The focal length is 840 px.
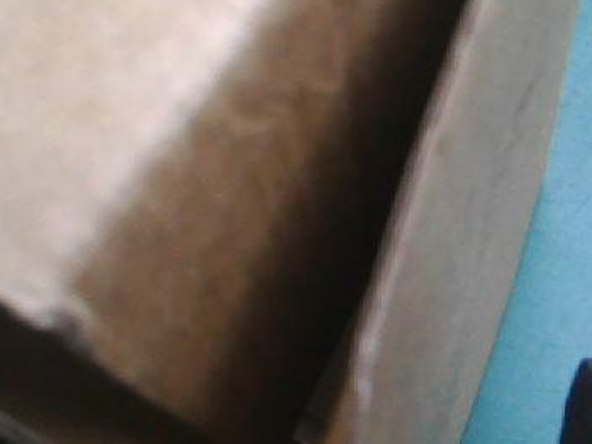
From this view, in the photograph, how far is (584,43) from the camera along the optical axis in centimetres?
26.0

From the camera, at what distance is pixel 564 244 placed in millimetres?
243

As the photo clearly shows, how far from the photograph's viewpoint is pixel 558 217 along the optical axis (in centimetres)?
24.6

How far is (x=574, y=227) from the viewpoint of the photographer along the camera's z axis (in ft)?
0.80

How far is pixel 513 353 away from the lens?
9.34 inches

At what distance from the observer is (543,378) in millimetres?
234

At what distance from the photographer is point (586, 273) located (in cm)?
23.9
